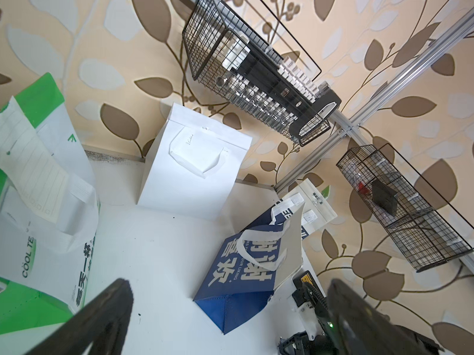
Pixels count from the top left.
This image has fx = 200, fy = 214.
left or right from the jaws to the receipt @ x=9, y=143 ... left
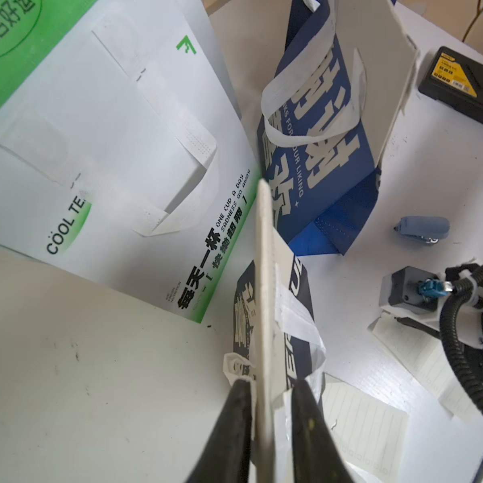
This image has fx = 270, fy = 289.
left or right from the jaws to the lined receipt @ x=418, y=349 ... right
